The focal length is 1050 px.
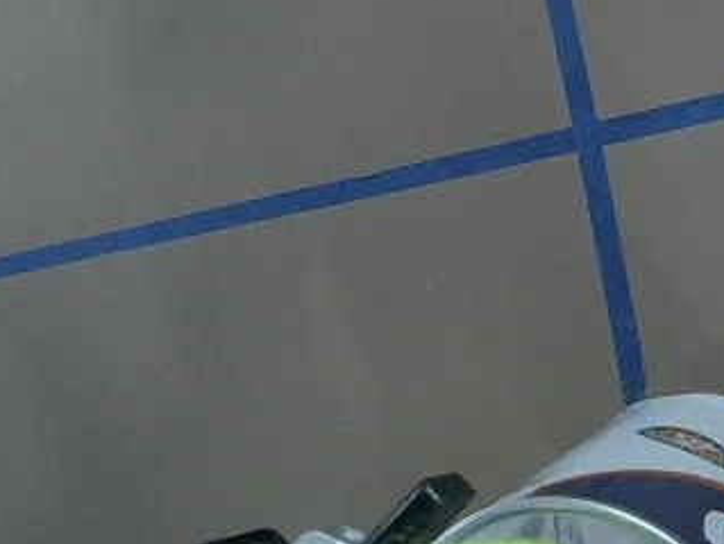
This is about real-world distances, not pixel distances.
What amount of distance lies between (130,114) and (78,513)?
0.189 meters

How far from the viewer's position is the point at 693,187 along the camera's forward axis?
0.389 meters

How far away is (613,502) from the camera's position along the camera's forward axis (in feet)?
0.708

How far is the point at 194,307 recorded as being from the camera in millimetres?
478

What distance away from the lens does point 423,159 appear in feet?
1.417

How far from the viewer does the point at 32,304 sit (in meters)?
0.513

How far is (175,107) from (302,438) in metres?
0.159

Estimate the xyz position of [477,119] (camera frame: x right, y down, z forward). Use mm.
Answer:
(47, -62, 422)

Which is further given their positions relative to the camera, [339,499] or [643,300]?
[339,499]

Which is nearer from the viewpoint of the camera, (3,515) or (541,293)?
(541,293)

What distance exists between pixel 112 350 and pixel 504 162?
20.6 centimetres

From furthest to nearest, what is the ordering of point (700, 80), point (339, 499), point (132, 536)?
point (132, 536) → point (339, 499) → point (700, 80)

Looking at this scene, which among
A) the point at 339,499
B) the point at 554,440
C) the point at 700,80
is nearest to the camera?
the point at 700,80

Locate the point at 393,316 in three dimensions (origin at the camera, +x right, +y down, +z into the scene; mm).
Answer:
(13, 18, 439)

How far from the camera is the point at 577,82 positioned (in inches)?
15.95

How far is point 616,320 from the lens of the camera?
1.319 feet

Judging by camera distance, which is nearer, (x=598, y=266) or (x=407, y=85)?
(x=598, y=266)

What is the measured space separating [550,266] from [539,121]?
5.8 centimetres

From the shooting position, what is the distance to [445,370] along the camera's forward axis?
0.431 metres

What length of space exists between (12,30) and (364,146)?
0.194 metres

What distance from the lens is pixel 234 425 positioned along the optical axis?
47.1 centimetres

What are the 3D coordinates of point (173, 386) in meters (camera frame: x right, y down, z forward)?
(-0.085, 0.052, 0.483)

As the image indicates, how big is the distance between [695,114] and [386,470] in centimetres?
19.2
